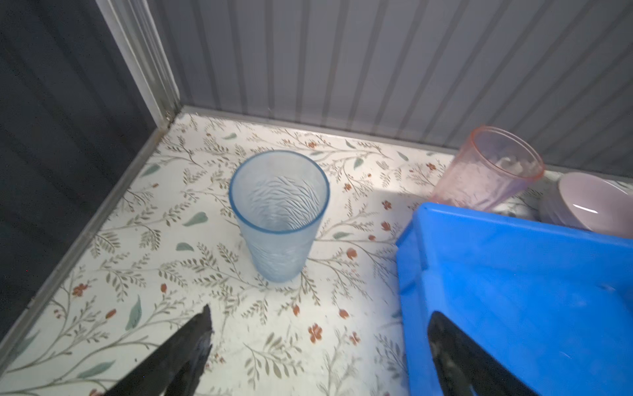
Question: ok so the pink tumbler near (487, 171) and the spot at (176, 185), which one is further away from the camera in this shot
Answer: the spot at (176, 185)

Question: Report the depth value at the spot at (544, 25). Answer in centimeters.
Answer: about 33 centimeters

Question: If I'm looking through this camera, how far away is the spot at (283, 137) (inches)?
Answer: about 17 inches

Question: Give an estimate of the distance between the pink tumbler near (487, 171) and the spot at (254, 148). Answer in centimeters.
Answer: about 35 centimeters

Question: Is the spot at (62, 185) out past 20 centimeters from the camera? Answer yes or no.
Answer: yes

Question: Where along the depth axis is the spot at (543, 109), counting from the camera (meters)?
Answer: about 0.43 meters

